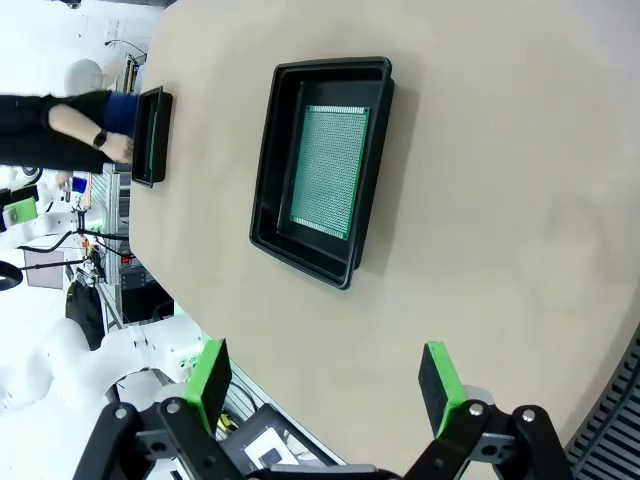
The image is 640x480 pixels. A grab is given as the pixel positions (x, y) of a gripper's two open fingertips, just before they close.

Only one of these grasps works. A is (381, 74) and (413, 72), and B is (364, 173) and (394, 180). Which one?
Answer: B

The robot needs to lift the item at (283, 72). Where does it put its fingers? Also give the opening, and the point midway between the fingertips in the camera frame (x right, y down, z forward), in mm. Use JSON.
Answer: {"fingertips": [[309, 287], [311, 225]], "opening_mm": 62, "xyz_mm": [-9, 8, 350]}

